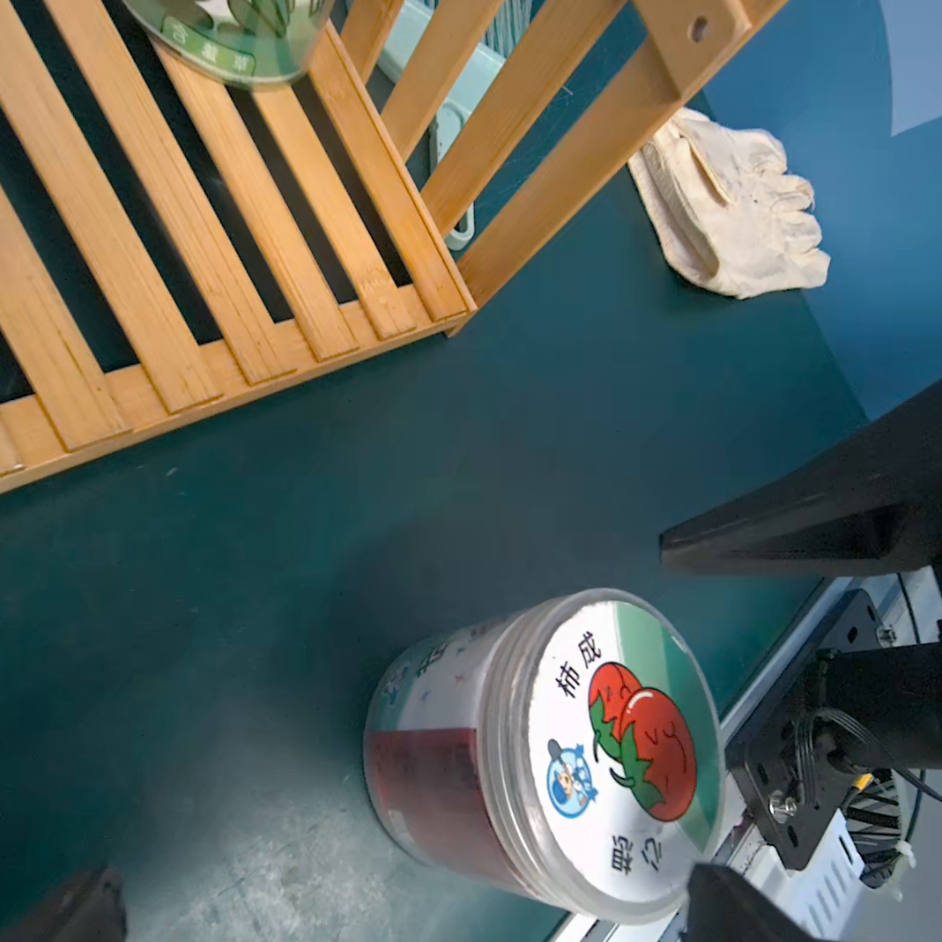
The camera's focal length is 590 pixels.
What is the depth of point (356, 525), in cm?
23.0
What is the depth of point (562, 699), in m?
0.151
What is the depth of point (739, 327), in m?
0.419
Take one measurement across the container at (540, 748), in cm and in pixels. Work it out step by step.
Real size ~ 10.9 cm
Opposite edges: (385, 827), (717, 724)
Size in pixels = sqrt((717 - 385)**2 + (827 - 724)**2) = 348 px
